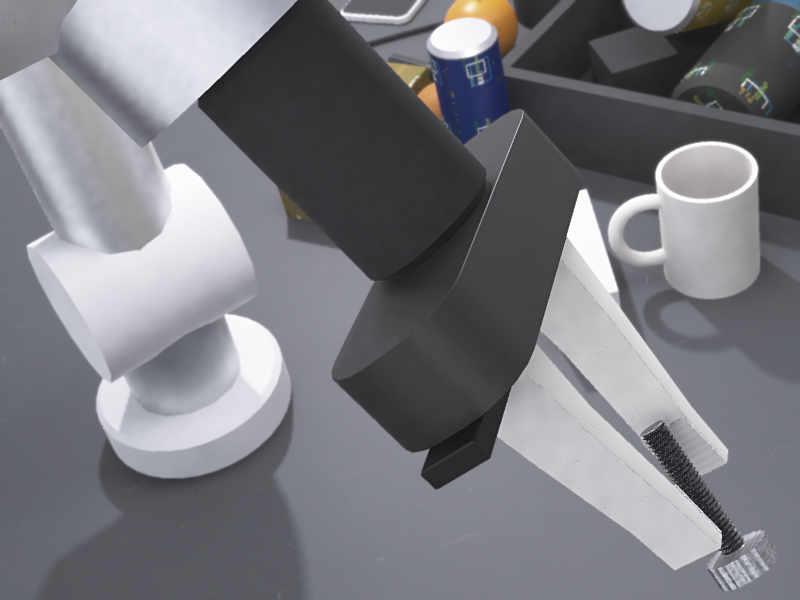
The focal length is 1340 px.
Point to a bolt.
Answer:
(735, 548)

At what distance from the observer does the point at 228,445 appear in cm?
88.3

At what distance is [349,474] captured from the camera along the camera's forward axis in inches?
34.28

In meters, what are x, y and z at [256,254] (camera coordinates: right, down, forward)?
(-0.114, -0.036, 1.065)

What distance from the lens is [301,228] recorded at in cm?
107.9

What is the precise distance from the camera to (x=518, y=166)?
352mm

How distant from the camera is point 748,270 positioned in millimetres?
919

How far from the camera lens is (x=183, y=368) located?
0.868 metres

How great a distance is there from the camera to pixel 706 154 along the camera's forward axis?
0.922 metres

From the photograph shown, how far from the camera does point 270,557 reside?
832 mm

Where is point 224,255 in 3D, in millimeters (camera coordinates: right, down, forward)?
(-109, -28, 831)

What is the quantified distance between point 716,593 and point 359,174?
0.506 meters

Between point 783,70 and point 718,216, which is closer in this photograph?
point 718,216

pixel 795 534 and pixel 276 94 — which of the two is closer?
pixel 276 94

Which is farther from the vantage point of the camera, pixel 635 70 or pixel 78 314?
pixel 635 70

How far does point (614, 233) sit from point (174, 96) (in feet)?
2.114

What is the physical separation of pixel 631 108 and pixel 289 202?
28.1 centimetres
